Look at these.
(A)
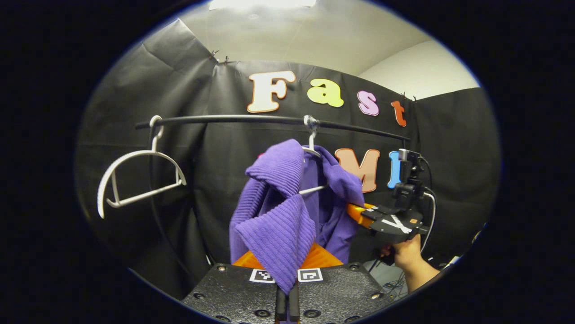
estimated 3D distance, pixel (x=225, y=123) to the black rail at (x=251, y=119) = 0.460 m
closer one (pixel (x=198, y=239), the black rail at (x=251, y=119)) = The black rail at (x=251, y=119)
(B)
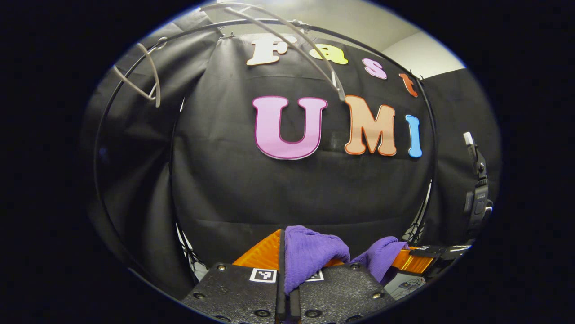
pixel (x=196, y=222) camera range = 0.438 m
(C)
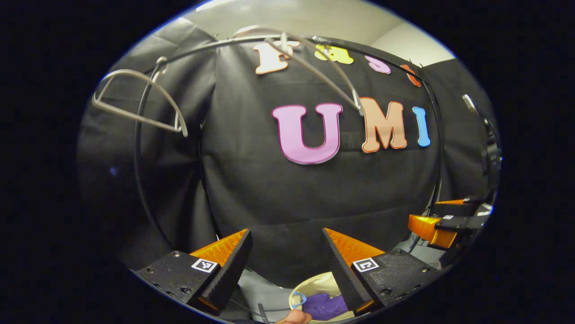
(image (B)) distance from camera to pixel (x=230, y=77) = 0.518 m
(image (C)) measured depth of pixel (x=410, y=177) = 0.547 m
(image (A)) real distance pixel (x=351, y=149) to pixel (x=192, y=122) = 0.720 m
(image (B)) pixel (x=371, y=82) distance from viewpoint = 0.564 m
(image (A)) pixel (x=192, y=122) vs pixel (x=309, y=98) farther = Pixel (x=309, y=98)
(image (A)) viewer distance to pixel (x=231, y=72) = 0.673 m
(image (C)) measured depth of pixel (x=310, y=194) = 0.584 m
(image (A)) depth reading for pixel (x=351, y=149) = 0.713 m
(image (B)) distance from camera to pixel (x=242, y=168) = 0.504 m
